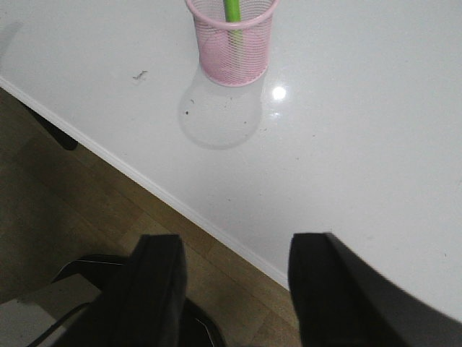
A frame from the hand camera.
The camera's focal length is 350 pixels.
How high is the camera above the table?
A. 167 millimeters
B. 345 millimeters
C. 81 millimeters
B.

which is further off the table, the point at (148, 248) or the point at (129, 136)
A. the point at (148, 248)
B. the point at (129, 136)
A.

